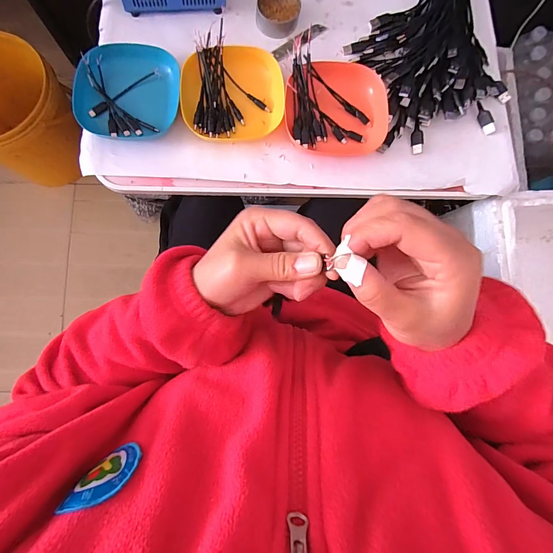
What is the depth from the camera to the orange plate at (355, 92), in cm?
45.0
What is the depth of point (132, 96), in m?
0.441
